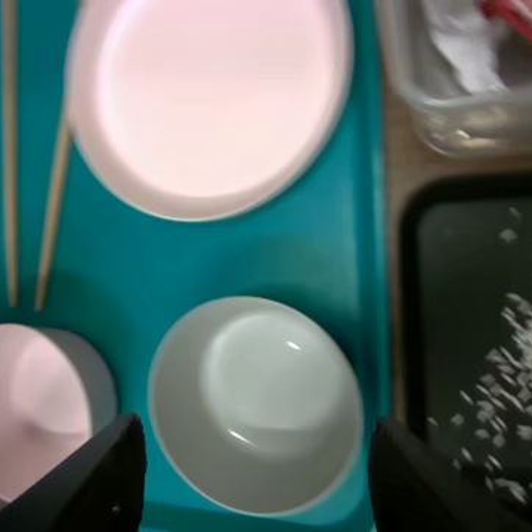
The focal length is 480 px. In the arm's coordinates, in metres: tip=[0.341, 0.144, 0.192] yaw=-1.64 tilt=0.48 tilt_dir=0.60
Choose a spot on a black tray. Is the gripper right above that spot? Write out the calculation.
Black tray: at (463, 266)
Spot straight below the gripper: (359, 303)
Gap right in the picture ~ 0.057 m
Gap up in the picture ~ 0.023 m
Picture right, in the arm's axes = (cos(yaw), sin(yaw)) = (cos(-1.64), sin(-1.64)) = (-0.069, -0.998)
Picture up, in the arm's axes = (-sin(yaw), cos(yaw)) = (0.998, -0.069)
Move = gap right * picture right + gap up * picture up = 0.057 * (-0.069, -0.998) + 0.023 * (0.998, -0.069) = (0.019, -0.058) m
New position = tip + move = (0.341, 0.144) + (0.019, -0.058) = (0.360, 0.086) m
Length of the move = sqrt(0.019**2 + (-0.058)**2) = 0.061 m
Lined up (within 0.02 m)? 0.061 >= 0.02, so no
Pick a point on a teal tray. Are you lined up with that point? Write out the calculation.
Teal tray: at (296, 253)
Spot straight below the gripper: (359, 303)
Gap right in the picture ~ -0.039 m
Gap up in the picture ~ 0.029 m
Picture right, in the arm's axes = (cos(yaw), sin(yaw)) = (cos(-1.64), sin(-1.64)) = (-0.069, -0.998)
Picture up, in the arm's axes = (-sin(yaw), cos(yaw)) = (0.998, -0.069)
Move = gap right * picture right + gap up * picture up = -0.039 * (-0.069, -0.998) + 0.029 * (0.998, -0.069) = (0.032, 0.037) m
New position = tip + move = (0.341, 0.144) + (0.032, 0.037) = (0.373, 0.181) m
Length of the move = sqrt(0.032**2 + 0.037**2) = 0.049 m
Lined up (within 0.02 m)? 0.049 >= 0.02, so no
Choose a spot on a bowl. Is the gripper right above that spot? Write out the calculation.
Bowl: at (30, 389)
Spot straight below the gripper: (359, 303)
Gap right in the picture ~ -0.238 m
Gap up in the picture ~ -0.075 m
Picture right, in the arm's axes = (cos(yaw), sin(yaw)) = (cos(-1.64), sin(-1.64)) = (-0.069, -0.998)
Picture up, in the arm's axes = (-sin(yaw), cos(yaw)) = (0.998, -0.069)
Move = gap right * picture right + gap up * picture up = -0.238 * (-0.069, -0.998) + (-0.075) * (0.998, -0.069) = (-0.058, 0.243) m
New position = tip + move = (0.341, 0.144) + (-0.058, 0.243) = (0.283, 0.387) m
Length of the move = sqrt((-0.058)**2 + 0.243**2) = 0.250 m
Lined up (within 0.02 m)? 0.250 >= 0.02, so no
